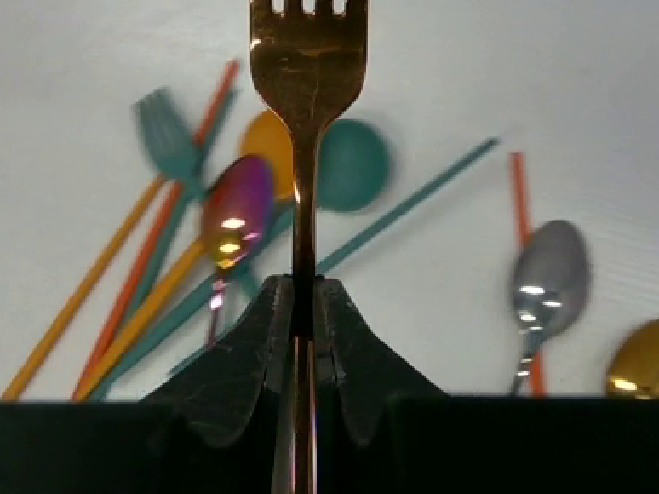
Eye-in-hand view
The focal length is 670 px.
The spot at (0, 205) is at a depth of 33.6cm.
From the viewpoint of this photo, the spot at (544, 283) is 30.4cm away.
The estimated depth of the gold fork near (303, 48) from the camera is 12.8cm.
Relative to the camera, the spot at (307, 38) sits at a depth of 12.8cm.
